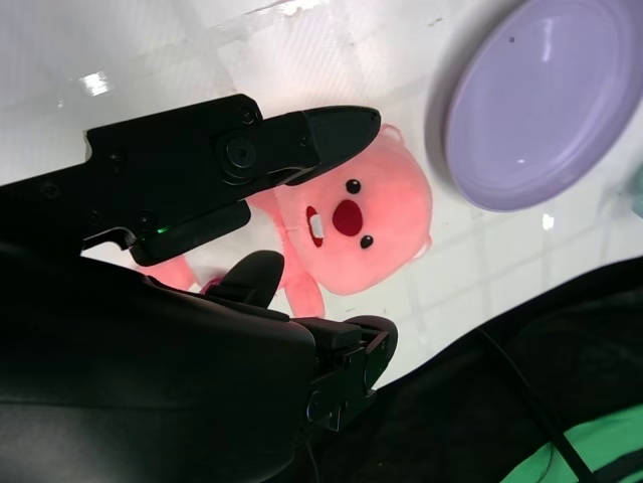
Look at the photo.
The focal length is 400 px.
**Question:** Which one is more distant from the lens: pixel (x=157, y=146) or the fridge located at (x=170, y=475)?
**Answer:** Not found.

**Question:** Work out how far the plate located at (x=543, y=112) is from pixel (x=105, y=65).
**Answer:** 35.2 centimeters.

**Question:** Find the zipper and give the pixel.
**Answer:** Can't see any zipper.

